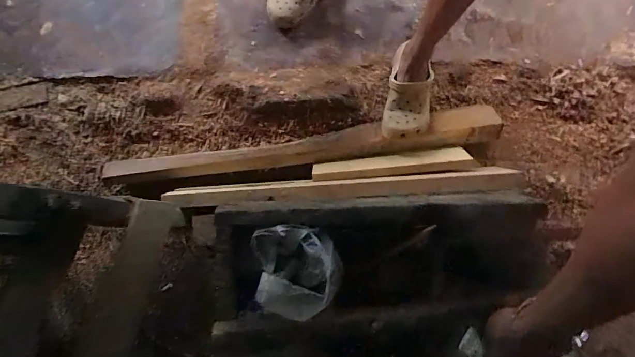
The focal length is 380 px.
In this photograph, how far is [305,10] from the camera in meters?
1.04

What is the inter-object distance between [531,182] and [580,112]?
0.789 feet

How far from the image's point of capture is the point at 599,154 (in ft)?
3.40

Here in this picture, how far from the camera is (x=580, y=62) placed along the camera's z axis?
1030 mm

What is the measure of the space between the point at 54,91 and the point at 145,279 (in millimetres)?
625

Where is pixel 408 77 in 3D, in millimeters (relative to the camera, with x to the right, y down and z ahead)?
(213, -237, 886)

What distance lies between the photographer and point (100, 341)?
0.72m

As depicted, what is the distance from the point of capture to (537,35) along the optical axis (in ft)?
3.45

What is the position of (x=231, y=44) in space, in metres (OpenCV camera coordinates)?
(-0.233, -0.362, 1.025)

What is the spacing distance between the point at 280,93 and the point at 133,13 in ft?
1.57

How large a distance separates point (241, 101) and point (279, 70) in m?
0.14

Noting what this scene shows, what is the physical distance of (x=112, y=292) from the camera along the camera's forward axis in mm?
747

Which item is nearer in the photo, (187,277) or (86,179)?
(187,277)

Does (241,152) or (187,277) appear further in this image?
(241,152)

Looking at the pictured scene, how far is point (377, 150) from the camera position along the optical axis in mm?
967

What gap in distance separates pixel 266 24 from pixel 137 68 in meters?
0.37

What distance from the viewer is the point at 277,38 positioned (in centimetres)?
102.0

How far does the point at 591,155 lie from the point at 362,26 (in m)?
0.72

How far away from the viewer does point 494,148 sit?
102.4cm

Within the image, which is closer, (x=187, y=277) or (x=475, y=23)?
(x=187, y=277)

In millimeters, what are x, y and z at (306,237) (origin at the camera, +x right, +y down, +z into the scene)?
(-13, 71, 453)
